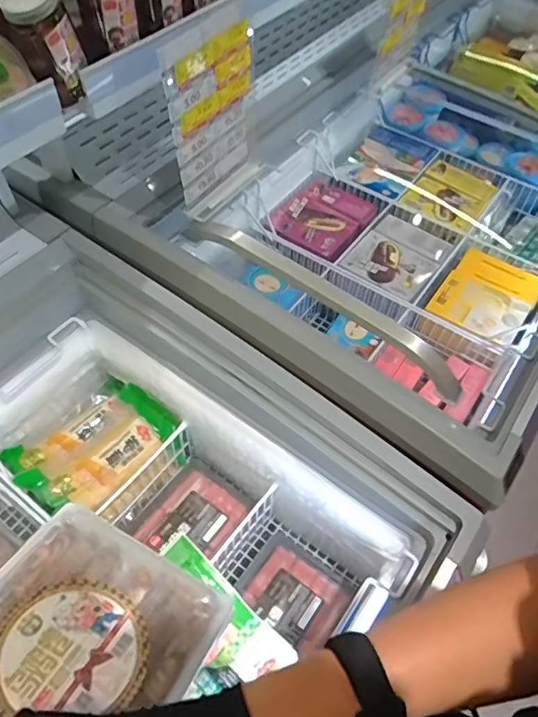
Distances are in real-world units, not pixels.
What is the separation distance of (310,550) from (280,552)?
0.08 m

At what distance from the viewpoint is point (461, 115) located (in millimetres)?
1449

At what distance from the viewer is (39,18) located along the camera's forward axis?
65.2 cm

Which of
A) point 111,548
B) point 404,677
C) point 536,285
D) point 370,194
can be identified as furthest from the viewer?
point 370,194

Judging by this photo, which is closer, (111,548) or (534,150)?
(111,548)

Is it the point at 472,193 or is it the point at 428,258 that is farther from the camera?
the point at 472,193

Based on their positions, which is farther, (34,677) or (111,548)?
(111,548)

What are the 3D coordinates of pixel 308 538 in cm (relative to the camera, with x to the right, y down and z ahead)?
(7.1, 32.7, 97.7)

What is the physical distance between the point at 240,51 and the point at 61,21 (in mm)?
293

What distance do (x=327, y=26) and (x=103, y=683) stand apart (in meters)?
1.54

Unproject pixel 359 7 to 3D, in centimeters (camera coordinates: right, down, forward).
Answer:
(25.7, -99.4, 152.8)

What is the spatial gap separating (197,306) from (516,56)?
1817 mm

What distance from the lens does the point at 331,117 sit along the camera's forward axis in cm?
132.2

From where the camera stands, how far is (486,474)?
0.75 meters

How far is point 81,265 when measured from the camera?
2.930 ft

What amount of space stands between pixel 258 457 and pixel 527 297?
697 millimetres

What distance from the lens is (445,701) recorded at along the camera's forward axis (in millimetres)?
348

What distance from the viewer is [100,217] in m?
0.92

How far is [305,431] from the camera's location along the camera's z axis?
770 millimetres

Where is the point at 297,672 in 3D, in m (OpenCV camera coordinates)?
(0.018, 0.198, 0.341)

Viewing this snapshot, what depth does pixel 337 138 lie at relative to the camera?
1.36m

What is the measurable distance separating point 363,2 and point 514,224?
0.77 metres

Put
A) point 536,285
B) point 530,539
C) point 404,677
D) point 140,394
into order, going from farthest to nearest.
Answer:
point 530,539
point 536,285
point 140,394
point 404,677
